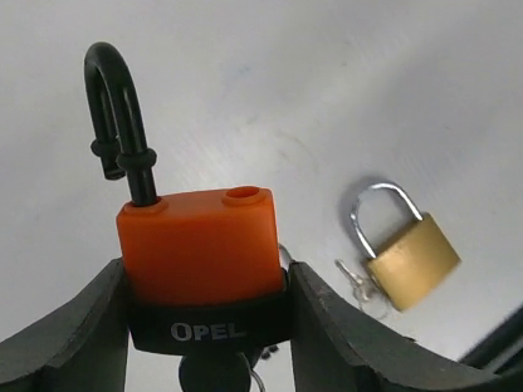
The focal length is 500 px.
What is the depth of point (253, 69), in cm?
36.5
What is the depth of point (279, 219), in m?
0.377
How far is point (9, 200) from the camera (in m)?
0.339
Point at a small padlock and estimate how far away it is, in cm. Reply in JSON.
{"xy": [412, 263], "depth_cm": 38.4}
